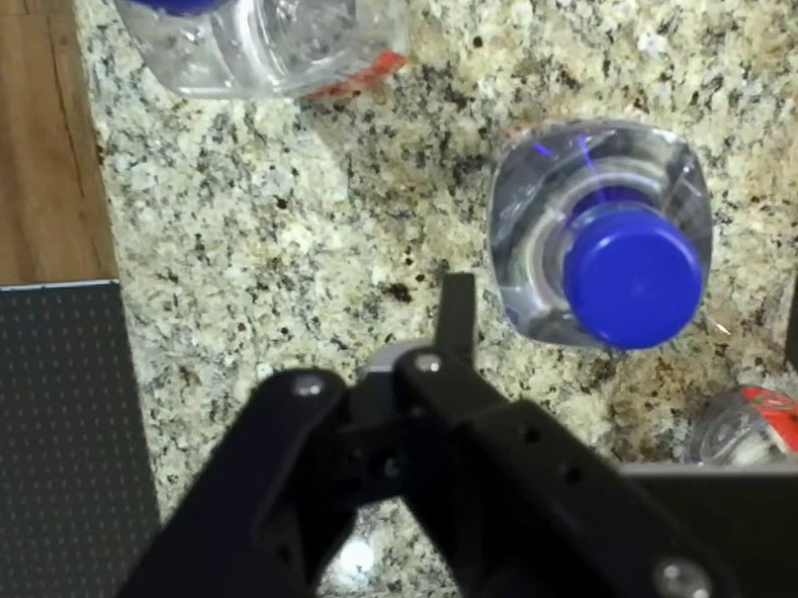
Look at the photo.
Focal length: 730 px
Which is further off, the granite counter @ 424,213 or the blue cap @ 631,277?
the granite counter

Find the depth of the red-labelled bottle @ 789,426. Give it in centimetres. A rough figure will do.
30 cm

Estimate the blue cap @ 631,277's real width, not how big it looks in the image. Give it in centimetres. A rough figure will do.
3 cm

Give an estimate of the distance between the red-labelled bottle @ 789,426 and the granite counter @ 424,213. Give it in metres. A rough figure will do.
0.18 m

